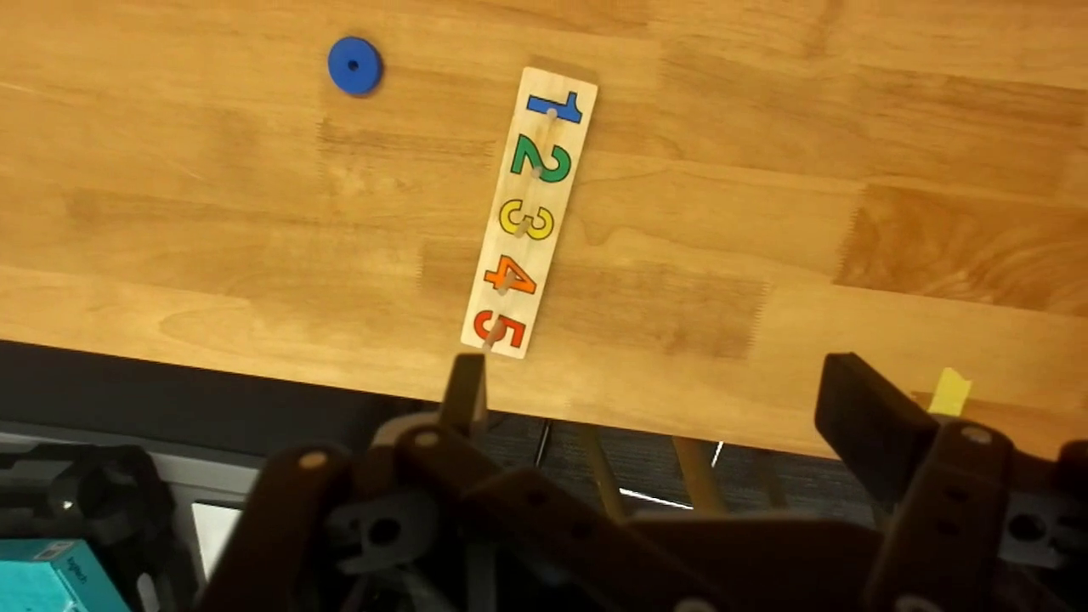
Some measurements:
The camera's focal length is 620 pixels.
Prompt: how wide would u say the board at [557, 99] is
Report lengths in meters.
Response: ~0.056 meters

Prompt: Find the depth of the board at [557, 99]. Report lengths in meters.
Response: ~0.443 meters

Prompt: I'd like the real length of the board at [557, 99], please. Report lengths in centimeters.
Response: ~22.0 centimeters

